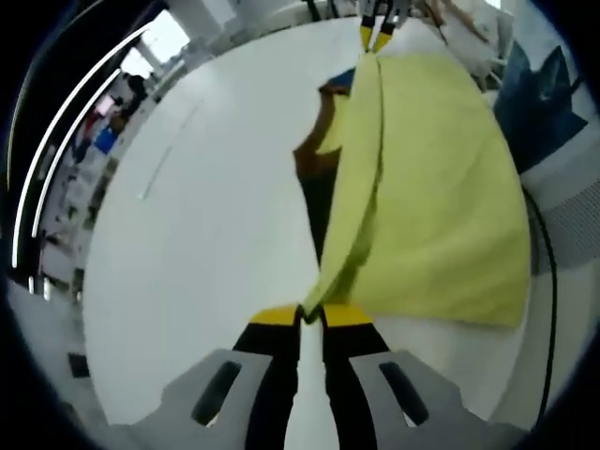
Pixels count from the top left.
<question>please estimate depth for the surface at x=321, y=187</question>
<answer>~6.7 in.</answer>
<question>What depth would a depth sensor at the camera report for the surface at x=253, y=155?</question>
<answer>~8.7 in.</answer>
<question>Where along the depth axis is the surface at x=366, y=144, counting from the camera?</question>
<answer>~6.8 in.</answer>
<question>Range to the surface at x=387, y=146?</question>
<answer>~6.5 in.</answer>
